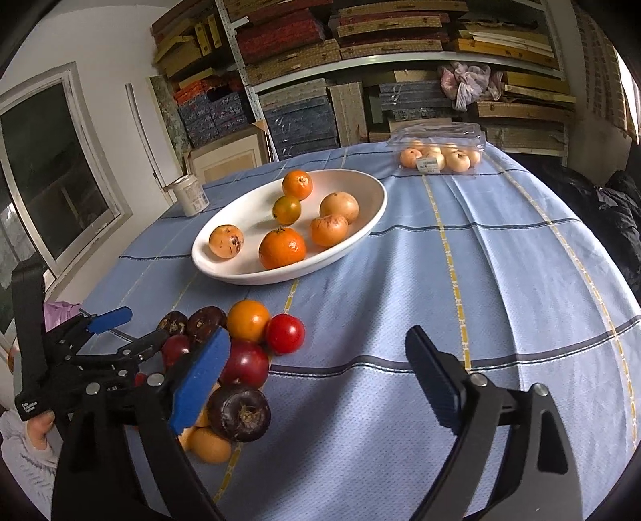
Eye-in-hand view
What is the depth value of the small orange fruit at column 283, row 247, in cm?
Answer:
22.5
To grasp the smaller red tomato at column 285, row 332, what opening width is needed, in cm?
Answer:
3.0
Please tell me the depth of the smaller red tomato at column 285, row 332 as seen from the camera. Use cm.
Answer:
17.3
